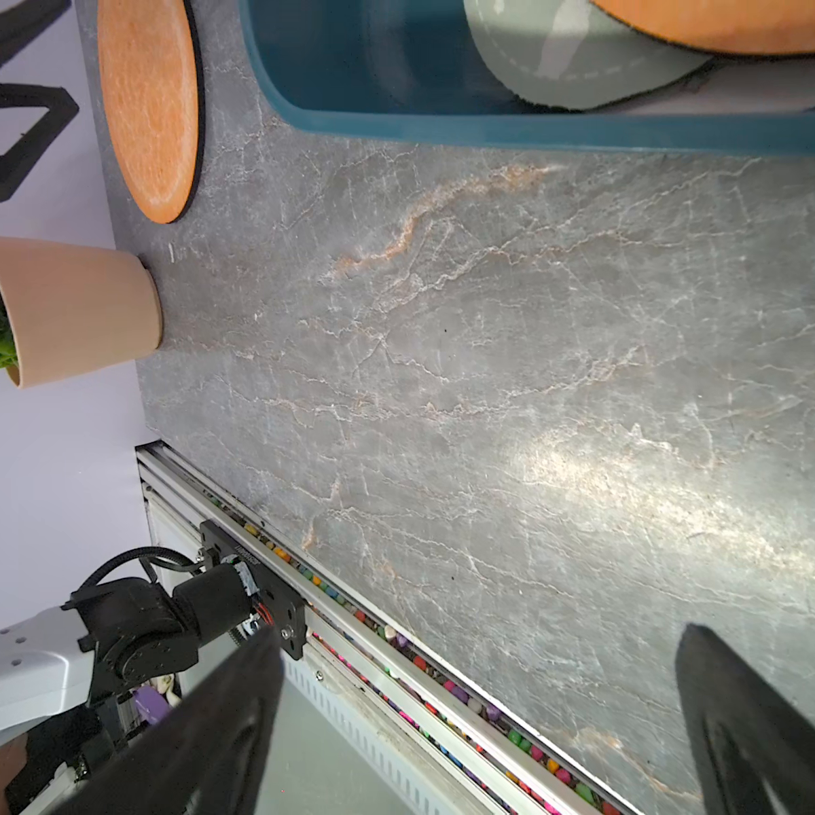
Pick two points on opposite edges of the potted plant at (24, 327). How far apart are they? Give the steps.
True size ≈ 12.7 cm
Edges: (20, 386), (31, 239)
Size in the image = sqrt((31 - 20)^2 + (386 - 239)^2) = 147 px
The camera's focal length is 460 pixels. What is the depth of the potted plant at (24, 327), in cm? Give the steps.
Distance from the camera = focal length * true size / size in the image = 460 * 12.7 / 147 = 39.7 cm
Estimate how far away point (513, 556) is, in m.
0.26
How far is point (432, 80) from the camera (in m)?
0.22
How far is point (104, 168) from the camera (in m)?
0.50
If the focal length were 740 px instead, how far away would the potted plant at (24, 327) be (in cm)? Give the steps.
Distance from the camera = focal length * true size / size in the image = 740 * 12.7 / 147 = 63.9 cm
